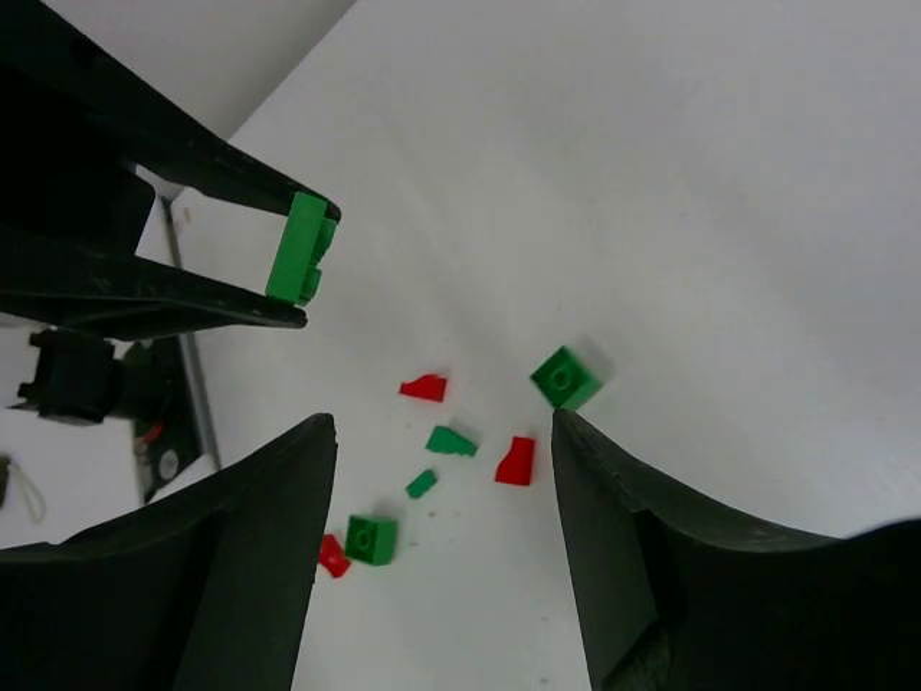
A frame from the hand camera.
Input: Would shifting the green plastic brick at pixel (371, 536) a little to the right in the picture bring it closer to the red plastic brick at pixel (515, 468) there?
[A] yes
[B] no
Output: A
Input: If the red plastic brick at pixel (515, 468) tows the green plastic brick at pixel (371, 536) behind it, which way is the pair heading in the image, left or right?
[A] left
[B] right
Output: B
